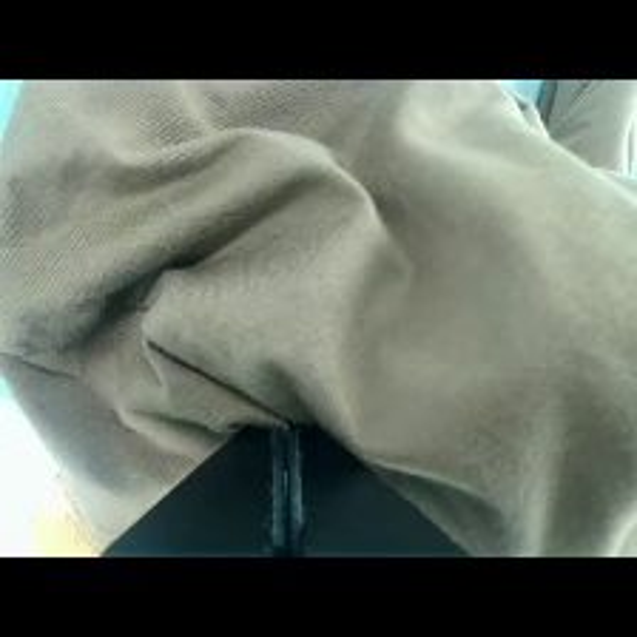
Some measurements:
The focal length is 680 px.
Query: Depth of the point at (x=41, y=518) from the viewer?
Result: 18.5 cm.
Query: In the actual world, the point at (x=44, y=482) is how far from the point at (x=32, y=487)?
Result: 0.3 cm.
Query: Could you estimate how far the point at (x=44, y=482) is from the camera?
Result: 18.2 cm.
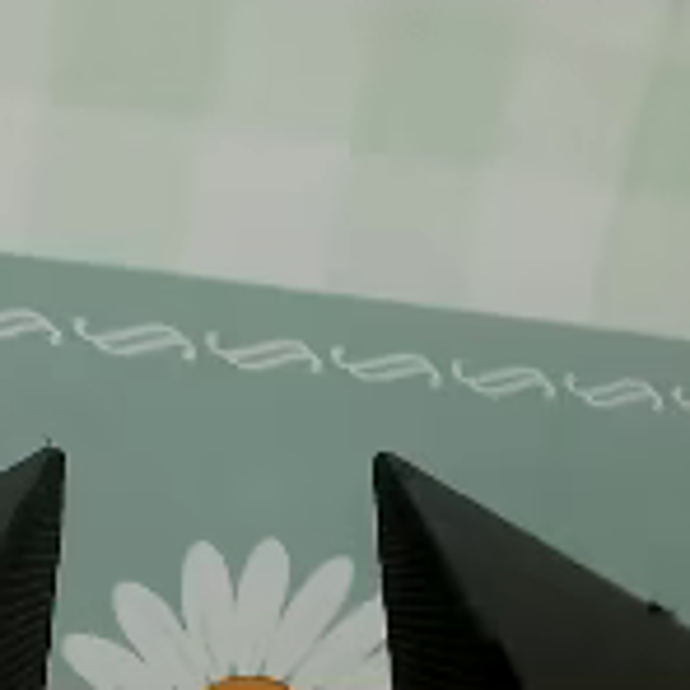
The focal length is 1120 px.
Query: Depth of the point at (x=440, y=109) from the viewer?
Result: 30.0 cm.
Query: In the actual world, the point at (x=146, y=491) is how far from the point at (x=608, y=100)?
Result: 16.5 cm.
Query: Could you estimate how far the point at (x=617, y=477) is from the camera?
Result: 34.0 cm.
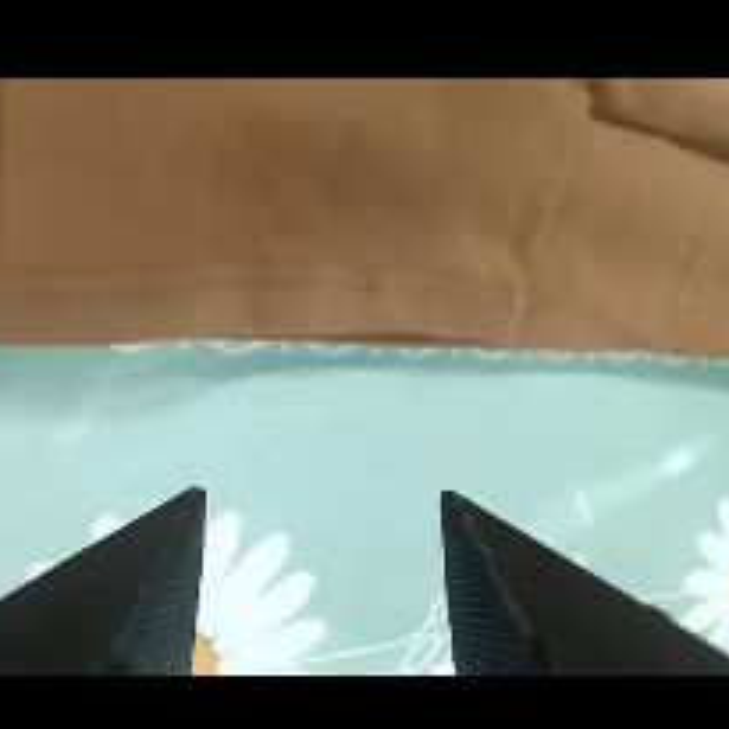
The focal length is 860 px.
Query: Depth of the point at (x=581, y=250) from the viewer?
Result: 34.9 cm.
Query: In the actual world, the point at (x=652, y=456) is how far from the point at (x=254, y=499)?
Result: 19.4 cm.
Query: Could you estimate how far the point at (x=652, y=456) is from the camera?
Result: 38.6 cm.
